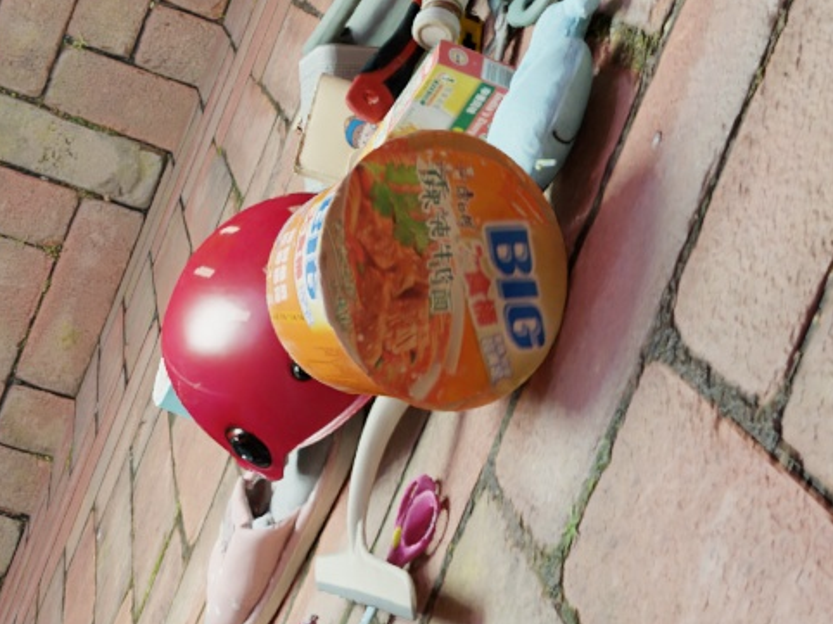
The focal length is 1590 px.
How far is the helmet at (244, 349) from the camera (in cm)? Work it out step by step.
Edge pixels: (211, 233), (282, 474)
Actual size ≈ 17.8 cm
Size in pixels = √((282 - 211)² + (474 - 233)²) = 251 px
Distance from the camera = focal length · actual size / size in pixels = 1590 · 17.8 / 251 = 112.8 cm
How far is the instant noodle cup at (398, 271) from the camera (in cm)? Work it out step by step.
Edge pixels: (265, 271), (568, 271)
Actual size ≈ 16.8 cm
Size in pixels = 568 - 265 = 303 px
Distance from the camera = focal length · actual size / size in pixels = 1590 · 16.8 / 303 = 88.2 cm
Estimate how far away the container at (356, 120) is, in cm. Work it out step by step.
Edge pixels: (410, 40), (309, 188)
Actual size ≈ 14.3 cm
Size in pixels = √((410 - 309)² + (188 - 40)²) = 179 px
Distance from the camera = focal length · actual size / size in pixels = 1590 · 14.3 / 179 = 127.0 cm
